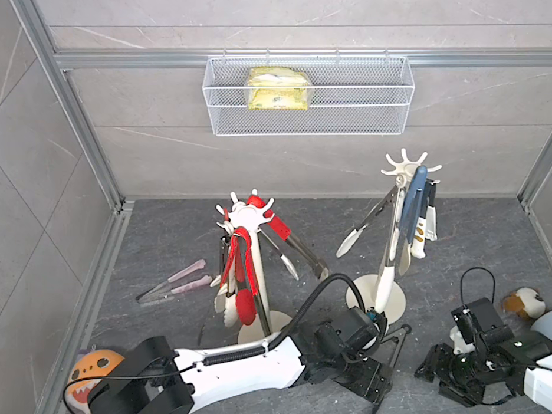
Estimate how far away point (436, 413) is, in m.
0.856
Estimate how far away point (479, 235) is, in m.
1.153
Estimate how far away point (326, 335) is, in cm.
65.8
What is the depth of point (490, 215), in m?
1.198
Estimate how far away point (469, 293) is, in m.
1.033
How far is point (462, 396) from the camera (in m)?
0.738
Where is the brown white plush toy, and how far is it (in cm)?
(526, 301), 99.0 cm
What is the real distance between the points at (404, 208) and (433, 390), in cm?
41.3
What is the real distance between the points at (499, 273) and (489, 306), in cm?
44.3
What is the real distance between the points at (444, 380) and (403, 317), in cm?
26.4
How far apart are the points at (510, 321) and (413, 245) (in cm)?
37.7
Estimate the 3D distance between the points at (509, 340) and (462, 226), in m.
0.597
